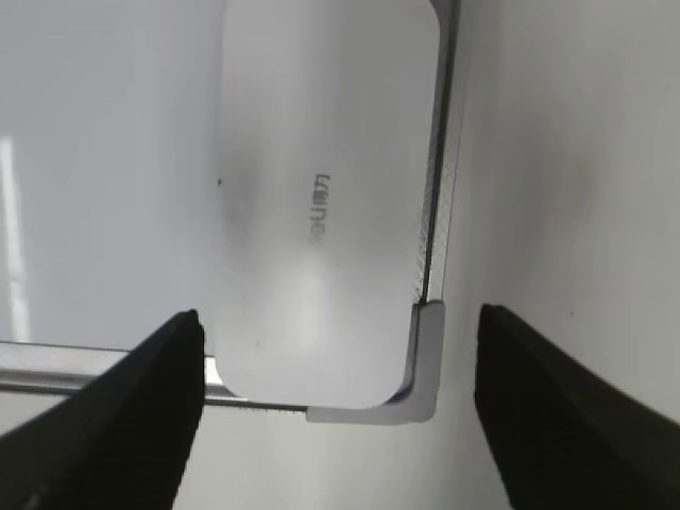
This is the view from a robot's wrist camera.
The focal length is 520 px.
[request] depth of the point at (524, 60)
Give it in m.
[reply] Roughly 0.181 meters.
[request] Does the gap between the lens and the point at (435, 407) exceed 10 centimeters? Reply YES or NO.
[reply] YES.
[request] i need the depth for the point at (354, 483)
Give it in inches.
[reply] Roughly 8.5 inches.
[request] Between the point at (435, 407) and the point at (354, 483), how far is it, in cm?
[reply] Roughly 5.5 centimeters.
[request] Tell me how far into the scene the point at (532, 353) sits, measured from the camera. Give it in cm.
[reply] Roughly 9.4 centimeters.
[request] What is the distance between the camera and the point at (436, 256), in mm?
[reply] Roughly 186 millimeters.
